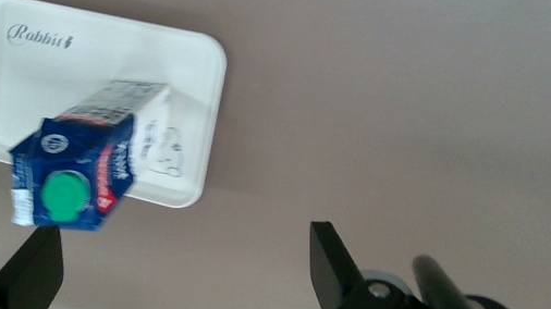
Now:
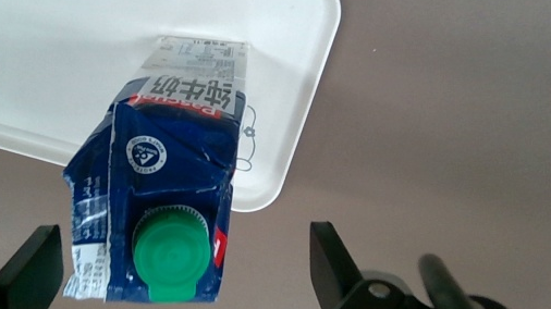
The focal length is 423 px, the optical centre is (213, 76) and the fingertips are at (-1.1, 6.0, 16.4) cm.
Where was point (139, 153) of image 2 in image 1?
[51, 143]
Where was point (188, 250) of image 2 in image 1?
[71, 193]
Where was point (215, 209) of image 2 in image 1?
[91, 174]
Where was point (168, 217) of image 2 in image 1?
[62, 175]
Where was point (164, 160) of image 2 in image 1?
[66, 146]
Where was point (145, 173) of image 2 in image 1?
[53, 152]
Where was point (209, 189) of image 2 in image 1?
[86, 162]
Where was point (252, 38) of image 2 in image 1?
[172, 81]
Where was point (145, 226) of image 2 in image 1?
[49, 180]
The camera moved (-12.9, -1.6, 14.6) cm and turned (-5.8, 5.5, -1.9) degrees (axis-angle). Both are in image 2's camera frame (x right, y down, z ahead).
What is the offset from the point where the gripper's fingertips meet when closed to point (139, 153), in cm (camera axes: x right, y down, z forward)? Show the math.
Match in image 1: (51, 143)
Lens distortion: small
Corrected for the turn = (51, 143) rotated by (5.8, -5.5, 1.9) degrees = (3, 95)
Shift in x = 3 − 139 = -136 px
Pixels from centre = 3 − 213 = -210 px
Depth = (focal length × move right − pixels from centre × move ahead) ÷ shift = (423 × (-12.9) − (-210) × 14.6) ÷ (-136) = (-5456.7 − (-3066)) ÷ (-136) = -2390.7 ÷ (-136) = 17.6 cm
Right of the camera = (x − centre x) × depth ÷ focal length = (139 − 213) × 17.6 ÷ 423 = -3.1 cm
Down from the camera = (y − centre y) × depth ÷ focal length = (153 − 76) × 17.6 ÷ 423 = 3.2 cm
From the fingertips = (right, down, depth) − fingertips = (-3.1, 3.2, 17.6) − (-1.1, 6.0, 16.4) = (-2.0, -2.8, 1.2) cm
Between the fingers? no
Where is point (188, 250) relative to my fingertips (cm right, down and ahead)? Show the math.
Match in image 1: (71, 193)
Lens distortion: small
Corrected for the turn = (71, 193) rotated by (5.8, -5.5, 1.9) degrees = (25, 146)
Shift in x = 25 − 188 = -163 px
Pixels from centre = 25 − 213 = -188 px
Depth = (focal length × move right − pixels from centre × move ahead) ÷ shift = (423 × (-12.9) − (-188) × 14.6) ÷ (-163) = (-5456.7 − (-2744.8)) ÷ (-163) = -2711.9 ÷ (-163) = 16.6 cm
Right of the camera = (x − centre x) × depth ÷ focal length = (188 − 213) × 16.6 ÷ 423 = -1.0 cm
Down from the camera = (y − centre y) × depth ÷ focal length = (250 − 76) × 16.6 ÷ 423 = 6.8 cm
From the fingertips = (right, down, depth) − fingertips = (-1.0, 6.8, 16.6) − (-1.1, 6.0, 16.4) = (0.1, 0.8, 0.2) cm
Between the fingers? yes
